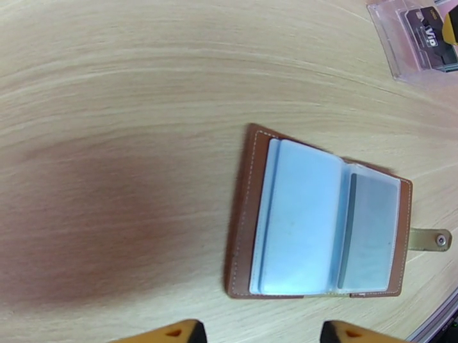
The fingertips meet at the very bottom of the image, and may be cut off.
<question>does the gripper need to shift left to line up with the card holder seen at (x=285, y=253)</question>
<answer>no</answer>
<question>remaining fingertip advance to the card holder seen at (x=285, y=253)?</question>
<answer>about 7.0 centimeters</answer>
